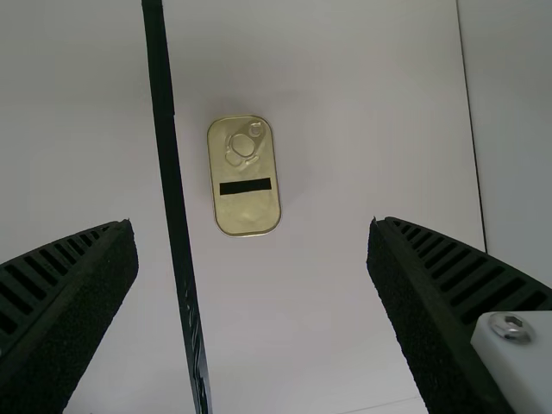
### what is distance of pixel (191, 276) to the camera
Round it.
That's 32 centimeters.

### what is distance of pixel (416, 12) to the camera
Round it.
That's 35 centimeters.

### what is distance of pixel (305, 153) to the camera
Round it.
That's 34 centimeters.

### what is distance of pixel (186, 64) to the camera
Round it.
That's 32 centimeters.

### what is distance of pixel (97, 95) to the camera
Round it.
That's 31 centimeters.

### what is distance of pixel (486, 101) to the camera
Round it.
That's 34 centimeters.

